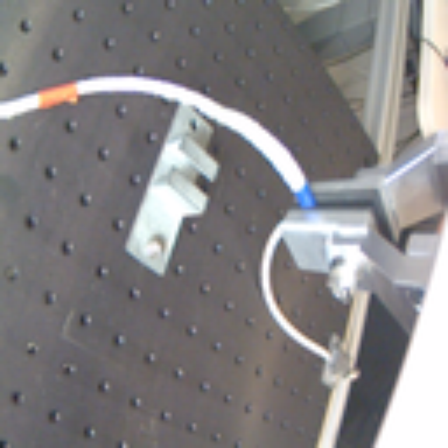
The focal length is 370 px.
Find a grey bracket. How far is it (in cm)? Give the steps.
Position in the image: (173, 194)
Endpoints: (152, 183), (205, 203)
Size in the image = √((205 − 152)² + (203 − 183)²) = 57 px
Actual size ≈ 3.4 cm
Distance from the camera = focal length × actual size / size in the image = 370 × 3.4 / 57 = 22.1 cm
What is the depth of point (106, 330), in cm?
21.9
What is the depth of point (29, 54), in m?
0.190
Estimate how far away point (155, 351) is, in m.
0.238
